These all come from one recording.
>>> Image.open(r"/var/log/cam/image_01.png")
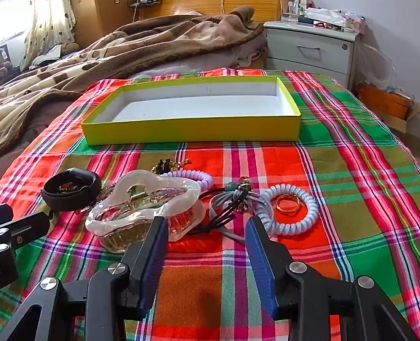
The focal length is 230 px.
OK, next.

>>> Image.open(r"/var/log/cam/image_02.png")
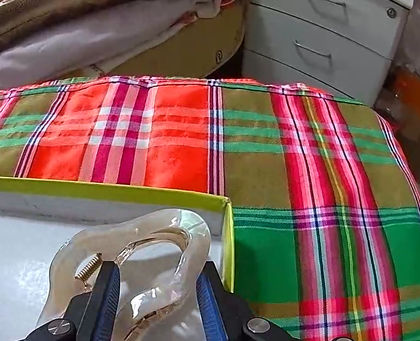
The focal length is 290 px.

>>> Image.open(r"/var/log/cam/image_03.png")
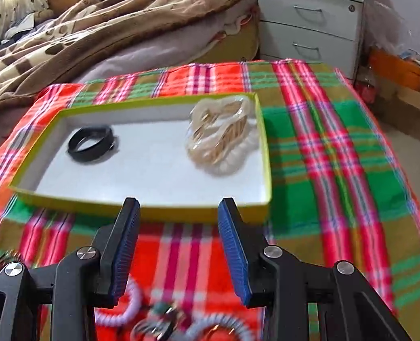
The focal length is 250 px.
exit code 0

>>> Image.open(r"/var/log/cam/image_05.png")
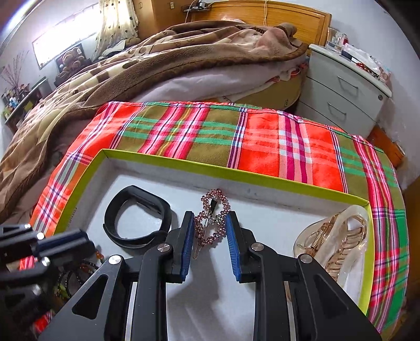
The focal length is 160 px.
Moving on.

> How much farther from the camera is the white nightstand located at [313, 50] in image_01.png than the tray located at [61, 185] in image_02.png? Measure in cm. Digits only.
66.5
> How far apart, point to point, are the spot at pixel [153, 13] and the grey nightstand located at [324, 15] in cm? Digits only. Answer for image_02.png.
39.0
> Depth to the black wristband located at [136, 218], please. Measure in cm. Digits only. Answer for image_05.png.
13.4
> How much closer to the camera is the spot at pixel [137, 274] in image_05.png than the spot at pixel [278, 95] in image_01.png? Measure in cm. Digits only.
29.2
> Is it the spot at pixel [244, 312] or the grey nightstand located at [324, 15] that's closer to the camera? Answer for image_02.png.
spot at pixel [244, 312]
